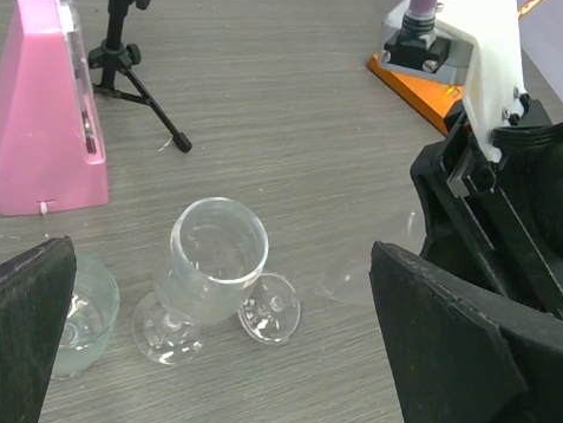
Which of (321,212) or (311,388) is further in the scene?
(321,212)

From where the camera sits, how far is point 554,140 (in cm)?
21.2

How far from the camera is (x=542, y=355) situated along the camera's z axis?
7.3 centimetres

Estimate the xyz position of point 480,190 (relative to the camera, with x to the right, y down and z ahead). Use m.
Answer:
(0.079, -0.009, 0.212)

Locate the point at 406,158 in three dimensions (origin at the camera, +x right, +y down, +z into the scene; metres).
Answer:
(0.157, -0.067, 0.664)

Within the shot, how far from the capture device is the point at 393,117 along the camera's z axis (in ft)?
2.28

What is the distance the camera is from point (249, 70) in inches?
25.22

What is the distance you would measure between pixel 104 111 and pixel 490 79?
1.400 ft

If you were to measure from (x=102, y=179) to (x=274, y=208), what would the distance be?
0.19m

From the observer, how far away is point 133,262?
1.526ft

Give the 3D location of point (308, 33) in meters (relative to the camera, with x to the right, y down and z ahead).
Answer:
(0.037, -0.253, 0.720)

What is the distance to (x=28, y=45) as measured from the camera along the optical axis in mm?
311

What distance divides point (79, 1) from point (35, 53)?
0.33 metres

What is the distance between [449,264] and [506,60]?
97mm

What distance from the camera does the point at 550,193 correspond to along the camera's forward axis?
0.21 meters

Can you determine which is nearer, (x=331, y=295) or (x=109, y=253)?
(x=109, y=253)

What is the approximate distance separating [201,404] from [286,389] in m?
0.08

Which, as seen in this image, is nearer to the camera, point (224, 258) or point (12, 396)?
point (12, 396)

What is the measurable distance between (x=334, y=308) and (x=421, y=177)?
307 millimetres

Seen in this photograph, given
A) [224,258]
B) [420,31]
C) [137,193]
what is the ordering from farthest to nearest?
[137,193] > [224,258] > [420,31]

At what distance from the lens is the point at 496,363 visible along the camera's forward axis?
85 millimetres

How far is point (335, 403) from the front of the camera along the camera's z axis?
1.559ft

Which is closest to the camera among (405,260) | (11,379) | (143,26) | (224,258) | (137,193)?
(11,379)
